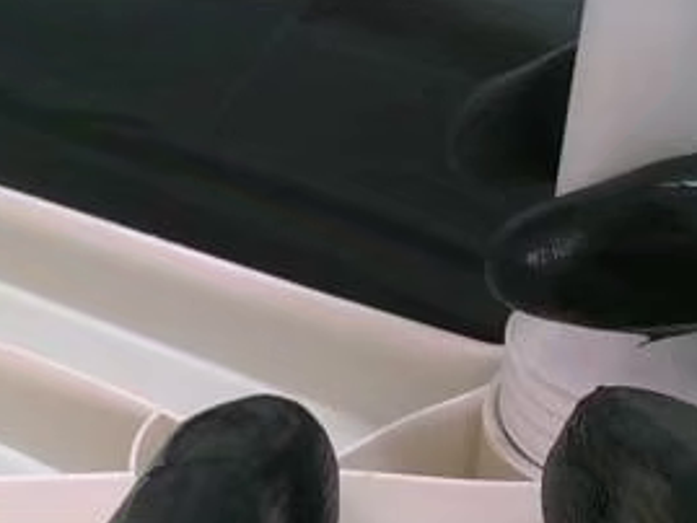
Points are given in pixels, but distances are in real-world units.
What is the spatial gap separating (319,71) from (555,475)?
0.317m

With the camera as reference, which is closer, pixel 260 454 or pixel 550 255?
pixel 260 454

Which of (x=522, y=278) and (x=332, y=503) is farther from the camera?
(x=522, y=278)

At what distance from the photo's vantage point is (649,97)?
175mm

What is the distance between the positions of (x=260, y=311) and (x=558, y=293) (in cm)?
8.8

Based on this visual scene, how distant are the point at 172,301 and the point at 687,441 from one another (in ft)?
0.600

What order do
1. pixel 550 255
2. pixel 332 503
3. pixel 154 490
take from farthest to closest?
1. pixel 550 255
2. pixel 332 503
3. pixel 154 490

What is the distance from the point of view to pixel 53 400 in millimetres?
223

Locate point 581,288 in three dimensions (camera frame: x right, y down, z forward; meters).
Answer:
(0.036, 0.004, 0.166)

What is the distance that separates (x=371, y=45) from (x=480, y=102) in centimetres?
18.9

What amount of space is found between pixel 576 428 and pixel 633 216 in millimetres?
80

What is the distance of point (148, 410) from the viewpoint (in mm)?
215

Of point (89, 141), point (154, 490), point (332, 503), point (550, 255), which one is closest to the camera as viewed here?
point (154, 490)

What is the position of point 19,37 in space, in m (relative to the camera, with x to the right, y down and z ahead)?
(-0.131, -0.088, 0.433)

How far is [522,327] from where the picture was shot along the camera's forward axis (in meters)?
0.197

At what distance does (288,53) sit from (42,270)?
0.176 m

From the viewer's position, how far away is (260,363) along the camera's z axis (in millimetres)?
239

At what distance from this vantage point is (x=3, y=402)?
0.227 meters

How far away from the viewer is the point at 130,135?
37.1cm

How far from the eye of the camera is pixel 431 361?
0.732ft

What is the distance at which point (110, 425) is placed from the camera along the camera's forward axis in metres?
0.216

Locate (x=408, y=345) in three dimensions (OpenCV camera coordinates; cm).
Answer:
(1.3, 1.8, 22.5)
